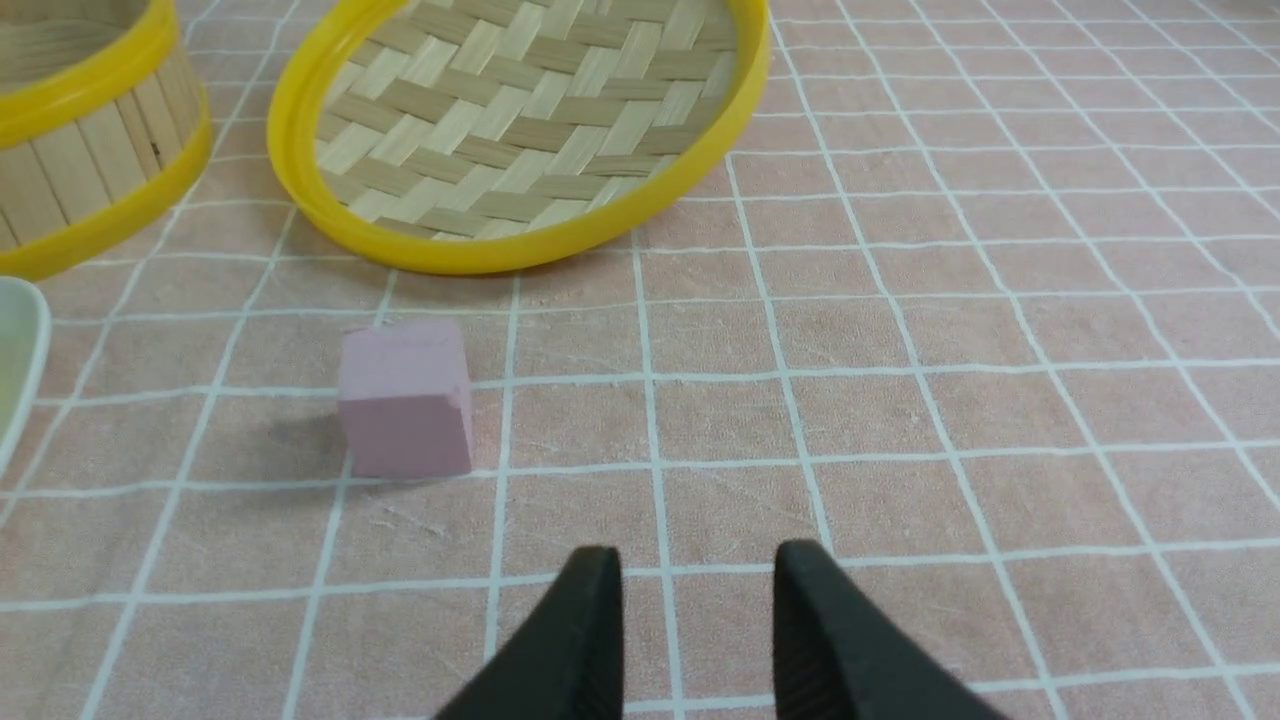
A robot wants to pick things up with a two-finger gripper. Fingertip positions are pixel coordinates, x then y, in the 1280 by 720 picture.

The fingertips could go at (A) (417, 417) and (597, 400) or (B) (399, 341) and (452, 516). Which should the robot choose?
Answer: B

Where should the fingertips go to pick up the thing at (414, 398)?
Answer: [[320, 427], [506, 410]]

